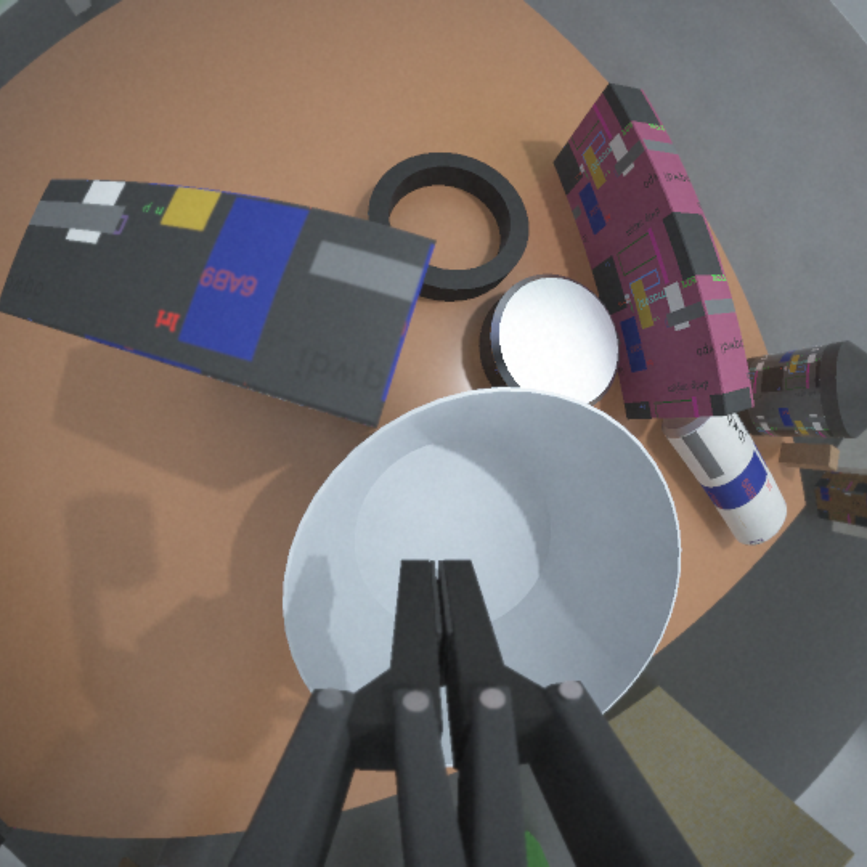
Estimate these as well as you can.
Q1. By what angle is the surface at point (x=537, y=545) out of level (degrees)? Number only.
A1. 0

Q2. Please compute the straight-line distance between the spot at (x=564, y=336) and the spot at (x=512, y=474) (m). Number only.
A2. 0.089

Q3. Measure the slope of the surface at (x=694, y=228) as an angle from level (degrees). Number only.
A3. 0

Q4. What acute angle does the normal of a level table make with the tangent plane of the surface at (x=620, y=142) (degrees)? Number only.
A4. 0

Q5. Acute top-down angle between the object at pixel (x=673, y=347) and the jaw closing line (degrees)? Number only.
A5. 77

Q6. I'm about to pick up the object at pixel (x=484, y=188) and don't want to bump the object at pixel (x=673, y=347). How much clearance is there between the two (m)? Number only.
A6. 0.050

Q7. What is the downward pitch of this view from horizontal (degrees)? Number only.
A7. 82

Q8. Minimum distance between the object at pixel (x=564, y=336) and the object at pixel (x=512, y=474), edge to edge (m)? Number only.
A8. 0.015

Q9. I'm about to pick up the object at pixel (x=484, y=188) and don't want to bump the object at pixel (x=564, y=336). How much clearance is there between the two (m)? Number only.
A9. 0.008

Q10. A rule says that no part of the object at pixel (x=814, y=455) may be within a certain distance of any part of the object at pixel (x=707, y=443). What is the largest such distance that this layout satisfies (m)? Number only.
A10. 0.050

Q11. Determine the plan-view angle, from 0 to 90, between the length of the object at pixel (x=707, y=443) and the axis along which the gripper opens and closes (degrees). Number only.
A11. 42

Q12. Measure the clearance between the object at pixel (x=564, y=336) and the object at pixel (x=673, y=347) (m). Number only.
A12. 0.014

